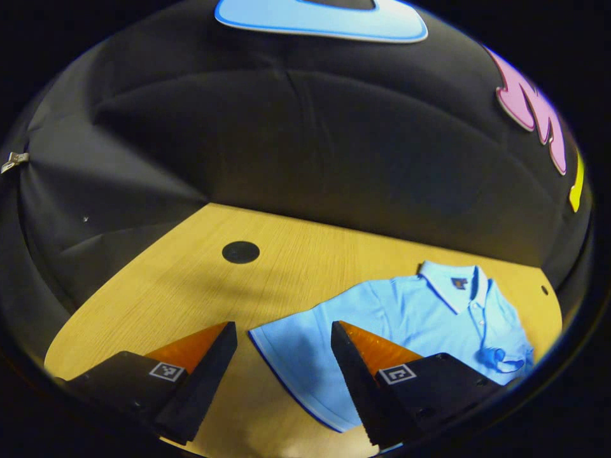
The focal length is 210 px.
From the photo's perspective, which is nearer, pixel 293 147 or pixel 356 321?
pixel 356 321

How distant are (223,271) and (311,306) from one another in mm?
120

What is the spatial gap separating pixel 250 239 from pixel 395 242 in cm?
26.2

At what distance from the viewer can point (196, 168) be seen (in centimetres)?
28.2

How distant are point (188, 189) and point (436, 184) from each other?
406mm

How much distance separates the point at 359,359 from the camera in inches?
3.59

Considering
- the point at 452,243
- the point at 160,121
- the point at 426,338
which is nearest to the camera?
the point at 426,338

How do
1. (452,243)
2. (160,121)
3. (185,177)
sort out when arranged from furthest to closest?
(452,243)
(185,177)
(160,121)

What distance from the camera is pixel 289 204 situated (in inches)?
13.00

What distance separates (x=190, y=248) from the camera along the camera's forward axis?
10.24 inches

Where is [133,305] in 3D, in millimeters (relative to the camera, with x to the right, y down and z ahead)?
(-187, 97, 150)

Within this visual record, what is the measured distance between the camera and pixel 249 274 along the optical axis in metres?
0.243

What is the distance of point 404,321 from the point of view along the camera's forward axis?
0.199 m

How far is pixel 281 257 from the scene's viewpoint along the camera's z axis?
28.1 cm

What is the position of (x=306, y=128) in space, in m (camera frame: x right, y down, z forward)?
(0.004, -0.140, 0.224)

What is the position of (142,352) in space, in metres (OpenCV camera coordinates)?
(-0.148, 0.131, 0.108)

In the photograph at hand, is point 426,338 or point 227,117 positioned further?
point 227,117

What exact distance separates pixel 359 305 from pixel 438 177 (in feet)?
0.740

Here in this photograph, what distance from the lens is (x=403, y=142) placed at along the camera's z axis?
216mm

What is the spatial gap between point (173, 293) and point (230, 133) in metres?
0.241

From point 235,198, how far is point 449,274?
403 millimetres

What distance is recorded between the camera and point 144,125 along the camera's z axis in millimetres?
203

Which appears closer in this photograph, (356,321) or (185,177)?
(356,321)
